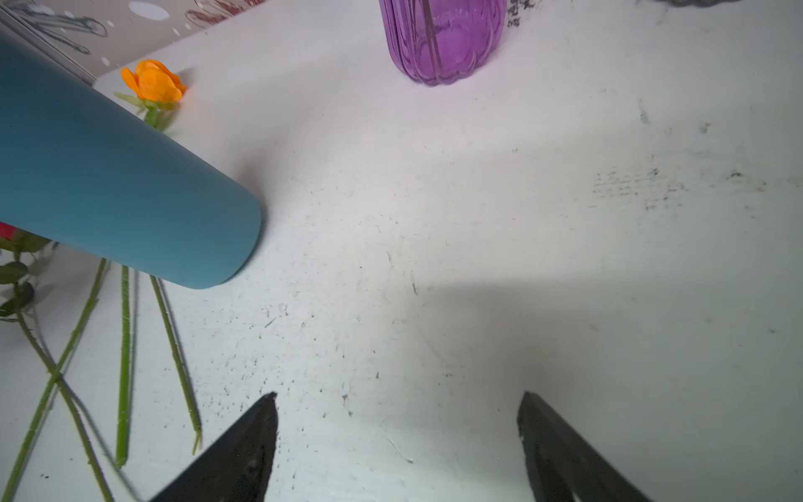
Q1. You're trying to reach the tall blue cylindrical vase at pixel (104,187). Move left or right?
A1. Pretty sure it's left.

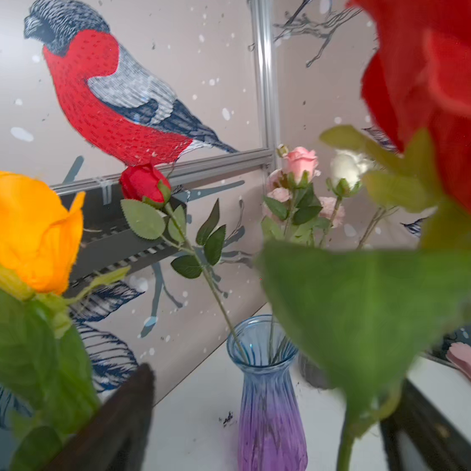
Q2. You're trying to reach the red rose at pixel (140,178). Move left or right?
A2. Pretty sure it's left.

